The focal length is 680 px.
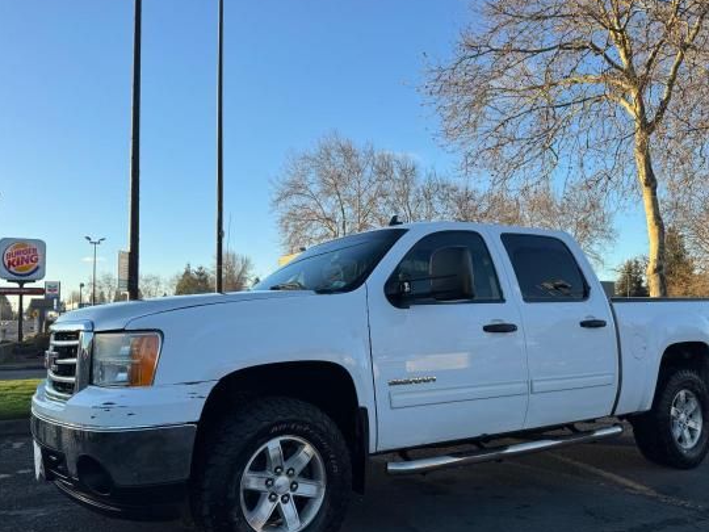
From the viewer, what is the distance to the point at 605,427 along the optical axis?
18.1 ft

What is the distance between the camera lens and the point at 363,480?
424cm

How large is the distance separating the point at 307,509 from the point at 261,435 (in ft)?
1.84

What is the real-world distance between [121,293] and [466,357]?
47.0 ft

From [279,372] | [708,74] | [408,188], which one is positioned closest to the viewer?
[279,372]

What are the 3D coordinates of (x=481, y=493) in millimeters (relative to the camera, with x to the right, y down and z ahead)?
(1015, 1823, 5438)

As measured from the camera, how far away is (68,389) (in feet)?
12.6

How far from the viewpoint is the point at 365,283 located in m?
4.23

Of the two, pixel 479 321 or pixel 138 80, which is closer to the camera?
pixel 479 321

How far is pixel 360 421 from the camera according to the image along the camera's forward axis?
4.02 metres

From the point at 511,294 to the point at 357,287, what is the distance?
1.29m

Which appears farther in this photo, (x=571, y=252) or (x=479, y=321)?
(x=571, y=252)

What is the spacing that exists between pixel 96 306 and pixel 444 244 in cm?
236

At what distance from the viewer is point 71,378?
3795mm

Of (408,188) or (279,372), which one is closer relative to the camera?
(279,372)

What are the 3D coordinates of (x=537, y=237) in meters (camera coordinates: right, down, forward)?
(1.46, -0.23, 5.47)

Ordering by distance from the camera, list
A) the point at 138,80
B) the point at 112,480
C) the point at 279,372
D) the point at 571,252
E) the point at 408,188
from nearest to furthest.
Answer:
1. the point at 112,480
2. the point at 279,372
3. the point at 571,252
4. the point at 138,80
5. the point at 408,188

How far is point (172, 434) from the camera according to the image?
11.2ft

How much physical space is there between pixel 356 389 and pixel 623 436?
497cm

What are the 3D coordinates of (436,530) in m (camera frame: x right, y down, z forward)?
(0.55, 1.76, 4.51)

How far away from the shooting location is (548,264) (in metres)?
5.37

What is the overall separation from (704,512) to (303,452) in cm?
307

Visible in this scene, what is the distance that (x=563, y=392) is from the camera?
503cm
